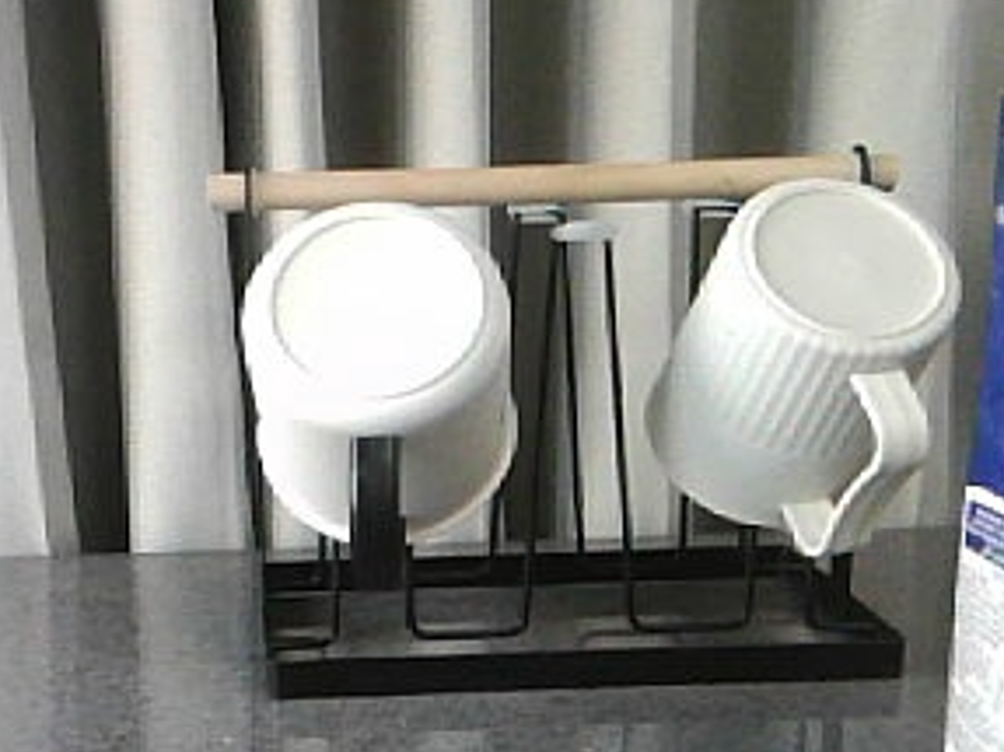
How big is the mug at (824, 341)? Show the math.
Physical span ~ 11.6 cm
Edges: (740, 520), (892, 201)
Apparent span = sqrt((892 - 740)**2 + (520 - 201)**2) = 353 px
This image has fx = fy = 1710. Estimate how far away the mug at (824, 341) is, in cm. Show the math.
Depth = focal length * physical span / apparent span = 1710 * 11.6 / 353 = 56.2 cm
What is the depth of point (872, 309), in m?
0.534
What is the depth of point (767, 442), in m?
0.563
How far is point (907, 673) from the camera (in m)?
0.598
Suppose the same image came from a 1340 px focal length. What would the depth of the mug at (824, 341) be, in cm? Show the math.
Depth = focal length * physical span / apparent span = 1340 * 11.6 / 353 = 44.0 cm
